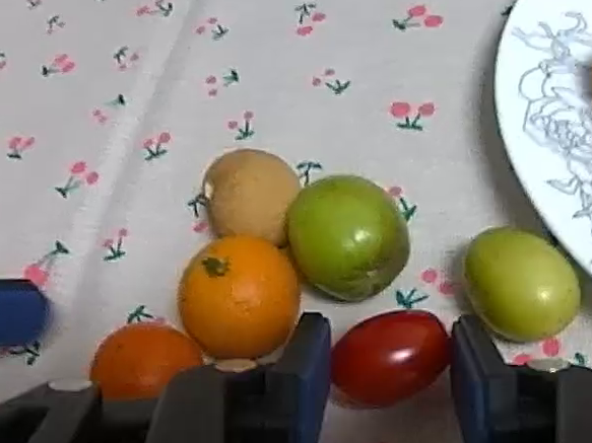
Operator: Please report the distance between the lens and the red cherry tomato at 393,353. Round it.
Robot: 0.14 metres
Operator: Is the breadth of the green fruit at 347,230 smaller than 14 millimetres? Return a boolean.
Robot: false
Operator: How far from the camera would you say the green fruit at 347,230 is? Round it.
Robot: 0.18 metres
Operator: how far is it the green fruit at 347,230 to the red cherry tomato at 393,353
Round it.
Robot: 0.05 metres
